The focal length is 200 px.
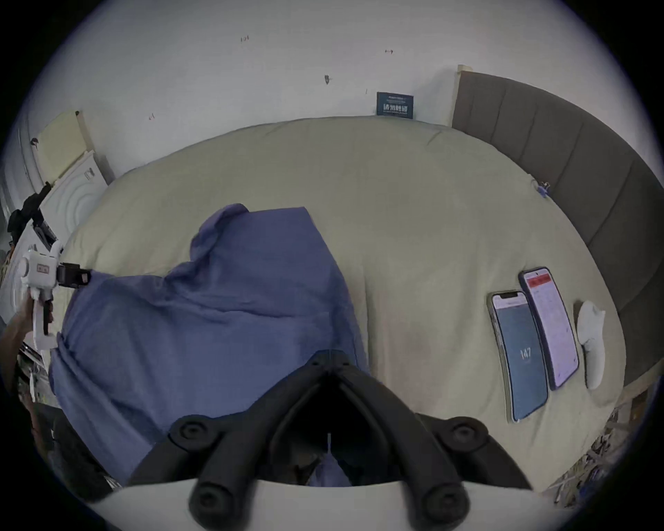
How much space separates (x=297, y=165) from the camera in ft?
1.162

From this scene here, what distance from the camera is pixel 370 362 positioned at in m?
0.147

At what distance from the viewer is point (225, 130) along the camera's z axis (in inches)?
28.73

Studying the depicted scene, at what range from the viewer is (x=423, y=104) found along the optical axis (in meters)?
0.659

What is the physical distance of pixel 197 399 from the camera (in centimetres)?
12.3

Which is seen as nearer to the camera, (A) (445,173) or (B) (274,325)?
(B) (274,325)

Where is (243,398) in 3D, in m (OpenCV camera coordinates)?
(-0.073, 0.110, 0.128)

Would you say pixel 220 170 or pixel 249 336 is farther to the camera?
pixel 220 170

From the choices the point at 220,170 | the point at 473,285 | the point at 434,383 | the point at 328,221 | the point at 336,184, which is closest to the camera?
the point at 434,383

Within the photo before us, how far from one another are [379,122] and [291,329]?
0.748 metres

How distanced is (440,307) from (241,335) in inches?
7.41

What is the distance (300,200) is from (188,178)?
36.6 cm

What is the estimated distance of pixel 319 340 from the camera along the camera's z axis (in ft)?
0.501

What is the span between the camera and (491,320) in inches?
6.11

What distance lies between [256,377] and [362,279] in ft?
0.437

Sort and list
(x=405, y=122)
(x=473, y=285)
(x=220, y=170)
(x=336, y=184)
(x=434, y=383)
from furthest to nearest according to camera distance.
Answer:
(x=405, y=122)
(x=220, y=170)
(x=336, y=184)
(x=473, y=285)
(x=434, y=383)

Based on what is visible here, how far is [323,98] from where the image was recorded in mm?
666

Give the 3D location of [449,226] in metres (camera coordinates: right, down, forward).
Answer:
(0.158, -0.053, 0.232)

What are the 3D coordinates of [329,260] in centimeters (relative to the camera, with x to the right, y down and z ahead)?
(-0.2, -0.5, 19.6)

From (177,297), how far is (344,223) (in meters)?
0.218

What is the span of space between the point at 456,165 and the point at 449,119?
0.653 metres

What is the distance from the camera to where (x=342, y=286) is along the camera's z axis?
18.0cm

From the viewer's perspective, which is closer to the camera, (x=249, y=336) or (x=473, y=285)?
(x=249, y=336)
